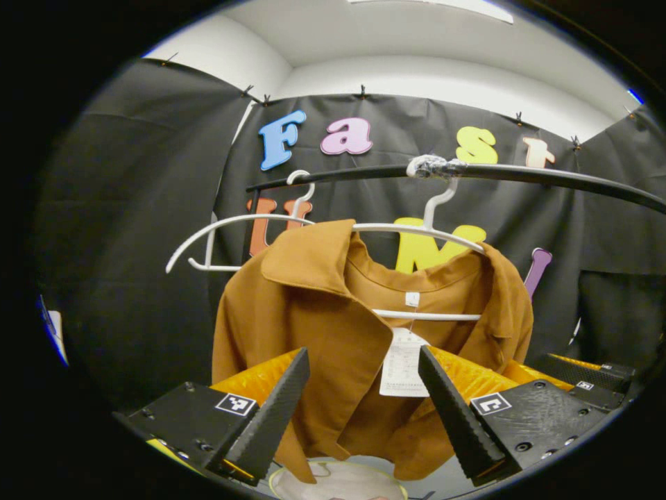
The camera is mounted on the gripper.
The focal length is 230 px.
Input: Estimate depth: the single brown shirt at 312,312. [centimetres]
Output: 19.0 centimetres, roughly.
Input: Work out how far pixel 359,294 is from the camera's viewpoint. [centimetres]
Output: It's about 20.2 centimetres away.
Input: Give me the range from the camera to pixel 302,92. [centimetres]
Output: 87.6 centimetres or so.
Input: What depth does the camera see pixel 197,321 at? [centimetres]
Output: 76.6 centimetres or so.
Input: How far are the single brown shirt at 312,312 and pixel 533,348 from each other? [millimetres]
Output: They're about 944 millimetres apart.
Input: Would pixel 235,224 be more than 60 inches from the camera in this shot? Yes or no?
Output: no
